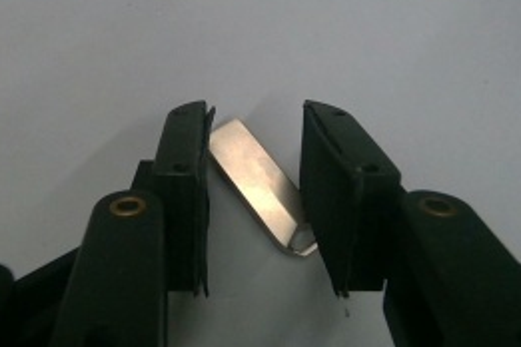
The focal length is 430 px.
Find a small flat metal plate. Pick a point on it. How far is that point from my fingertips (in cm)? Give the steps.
Where the fingertips would meet: pixel (247, 142), depth ≈ 11.4 cm
Small flat metal plate: pixel (262, 182), depth ≈ 10.9 cm
Forward = object depth - fingertip depth = 10.9 - 11.4 = -0.5 cm
Right of the fingertips ≈ 0.3 cm
Down from the fingertips ≈ 1.0 cm
Straight-line distance = √(forward² + right² + down²) = √((-0.5)² + 0.3² + 1.0²) = 1.2 cm
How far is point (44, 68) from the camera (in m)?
0.125
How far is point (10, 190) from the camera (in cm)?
10.8
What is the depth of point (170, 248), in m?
0.074
